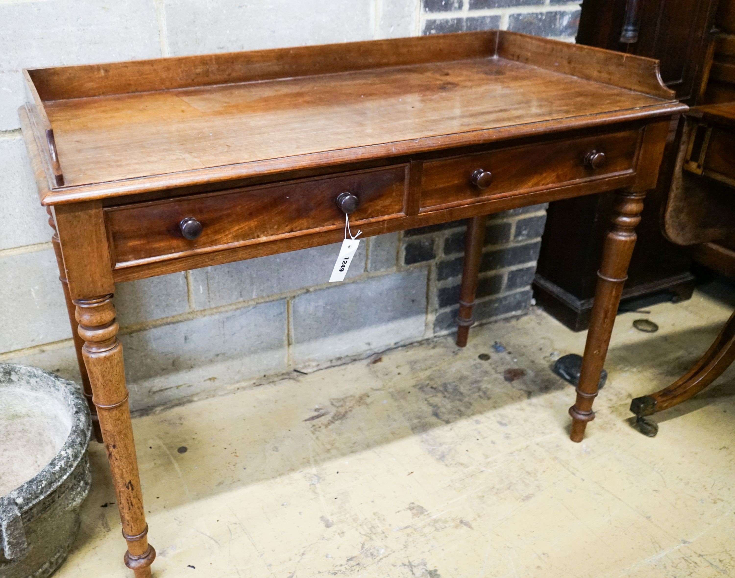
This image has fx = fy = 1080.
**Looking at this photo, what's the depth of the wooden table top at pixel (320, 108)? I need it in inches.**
approximately 72.8 in

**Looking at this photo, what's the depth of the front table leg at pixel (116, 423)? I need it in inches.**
approximately 65.9 in

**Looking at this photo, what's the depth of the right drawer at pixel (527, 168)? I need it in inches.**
approximately 71.8 in

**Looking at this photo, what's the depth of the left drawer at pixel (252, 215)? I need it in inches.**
approximately 64.1 in

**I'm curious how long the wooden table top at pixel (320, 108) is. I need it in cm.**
approximately 109.1 cm

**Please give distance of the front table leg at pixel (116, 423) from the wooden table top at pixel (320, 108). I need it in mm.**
approximately 629 mm

